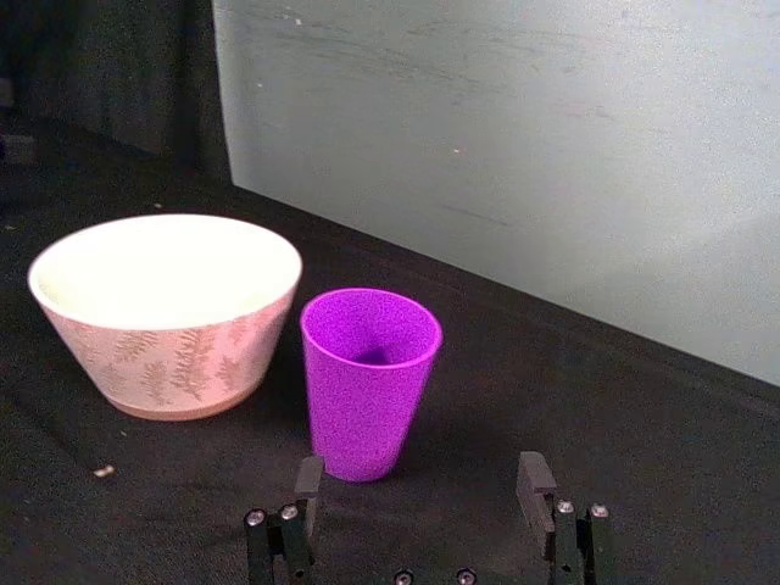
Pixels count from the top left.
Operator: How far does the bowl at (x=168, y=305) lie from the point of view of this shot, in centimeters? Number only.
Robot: 32.1
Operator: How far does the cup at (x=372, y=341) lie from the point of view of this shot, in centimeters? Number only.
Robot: 25.8
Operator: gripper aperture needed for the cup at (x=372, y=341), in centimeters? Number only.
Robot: 5.4
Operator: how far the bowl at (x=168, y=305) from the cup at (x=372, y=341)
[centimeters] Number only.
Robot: 15.4
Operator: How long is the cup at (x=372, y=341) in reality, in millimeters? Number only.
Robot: 96
